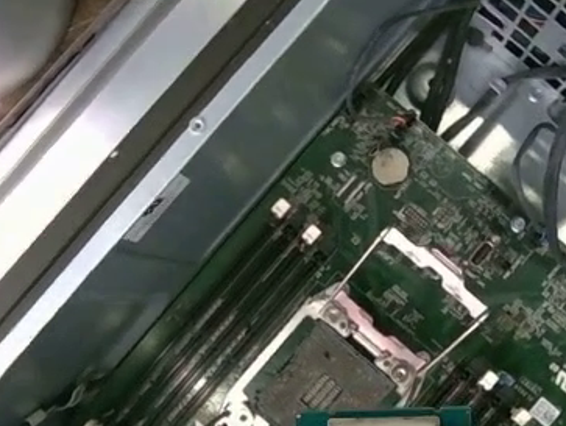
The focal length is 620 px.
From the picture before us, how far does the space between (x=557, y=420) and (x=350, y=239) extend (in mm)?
144

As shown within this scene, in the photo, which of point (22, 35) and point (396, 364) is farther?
point (22, 35)

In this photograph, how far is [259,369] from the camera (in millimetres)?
319

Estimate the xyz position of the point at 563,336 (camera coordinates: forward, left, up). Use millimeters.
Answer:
(305, -146, -64)

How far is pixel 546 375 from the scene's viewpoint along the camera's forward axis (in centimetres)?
30.4

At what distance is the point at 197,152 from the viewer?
18.8 cm

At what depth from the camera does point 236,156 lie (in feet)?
0.839

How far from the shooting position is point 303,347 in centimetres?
31.6

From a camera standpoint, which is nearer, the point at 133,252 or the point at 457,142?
the point at 133,252

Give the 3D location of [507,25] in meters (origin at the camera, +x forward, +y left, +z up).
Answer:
(0.313, -0.115, 0.096)

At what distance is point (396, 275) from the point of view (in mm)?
319

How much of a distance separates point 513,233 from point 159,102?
0.207m

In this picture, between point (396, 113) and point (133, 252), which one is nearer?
point (133, 252)

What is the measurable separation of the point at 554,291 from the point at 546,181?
2.93 inches

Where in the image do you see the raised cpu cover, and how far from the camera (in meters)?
(435,269), 0.312 meters

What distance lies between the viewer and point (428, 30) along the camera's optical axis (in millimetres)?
348

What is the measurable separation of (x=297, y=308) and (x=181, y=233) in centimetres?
8.4

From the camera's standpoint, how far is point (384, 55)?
332 millimetres
